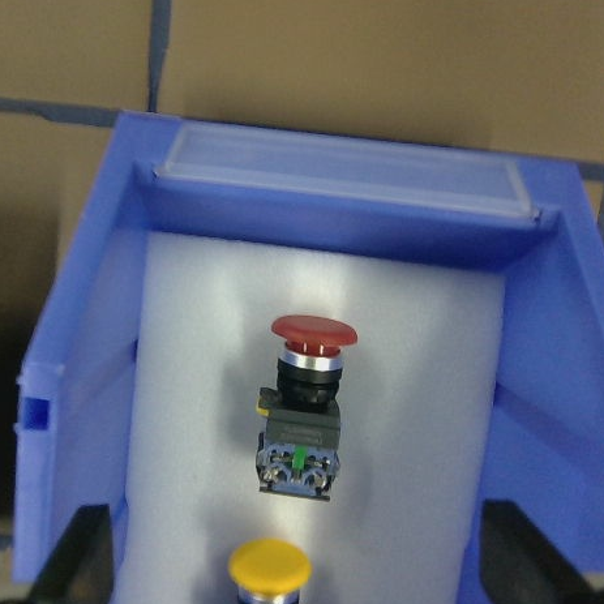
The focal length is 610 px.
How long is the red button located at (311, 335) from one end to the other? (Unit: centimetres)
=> 3.7cm
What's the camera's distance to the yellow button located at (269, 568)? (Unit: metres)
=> 0.279m
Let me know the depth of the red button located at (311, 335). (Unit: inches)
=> 10.2in
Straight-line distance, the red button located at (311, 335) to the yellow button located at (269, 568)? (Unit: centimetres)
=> 11.1cm
